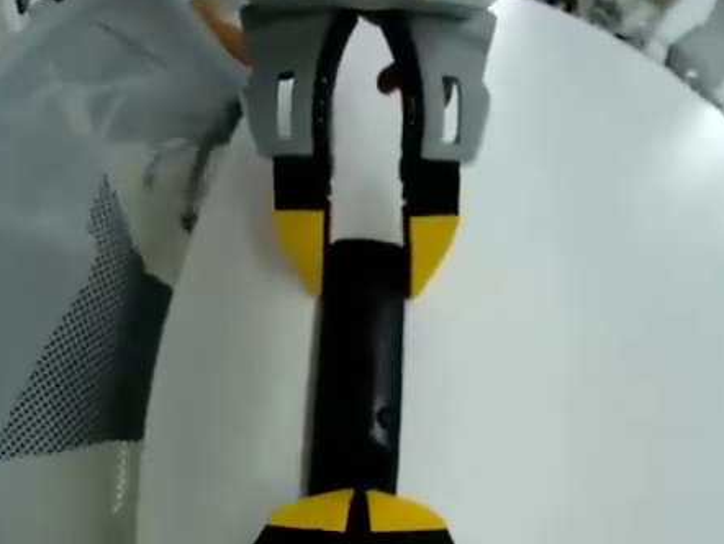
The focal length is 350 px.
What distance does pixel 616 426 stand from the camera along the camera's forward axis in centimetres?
14.7

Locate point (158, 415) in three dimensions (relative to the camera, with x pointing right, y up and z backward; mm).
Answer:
(-103, -69, -141)

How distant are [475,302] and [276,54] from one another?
15.0 cm

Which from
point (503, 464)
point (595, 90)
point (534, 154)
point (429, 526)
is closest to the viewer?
point (429, 526)

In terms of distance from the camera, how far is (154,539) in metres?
0.112

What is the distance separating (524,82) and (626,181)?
135mm

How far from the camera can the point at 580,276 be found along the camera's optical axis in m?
0.188

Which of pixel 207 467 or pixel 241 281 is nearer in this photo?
pixel 207 467

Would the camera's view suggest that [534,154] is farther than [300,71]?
Yes

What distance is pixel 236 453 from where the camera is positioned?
137 mm

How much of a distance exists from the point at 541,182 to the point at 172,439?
277mm

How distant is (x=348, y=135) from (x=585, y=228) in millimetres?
175

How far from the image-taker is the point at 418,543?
6.2 centimetres

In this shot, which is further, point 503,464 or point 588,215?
point 588,215

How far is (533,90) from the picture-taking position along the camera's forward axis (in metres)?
0.276

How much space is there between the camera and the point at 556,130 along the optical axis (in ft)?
0.821

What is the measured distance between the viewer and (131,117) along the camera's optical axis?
75.4cm

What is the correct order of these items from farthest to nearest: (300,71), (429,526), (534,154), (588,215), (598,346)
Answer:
(534,154) > (588,215) > (598,346) > (300,71) > (429,526)

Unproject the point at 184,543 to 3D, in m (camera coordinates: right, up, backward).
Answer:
(-0.087, -0.128, -0.113)

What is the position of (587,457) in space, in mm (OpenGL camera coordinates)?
(125, -96, -140)

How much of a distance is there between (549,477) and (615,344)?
3.61 inches

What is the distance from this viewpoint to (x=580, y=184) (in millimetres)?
224

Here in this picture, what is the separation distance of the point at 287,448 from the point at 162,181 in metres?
1.212
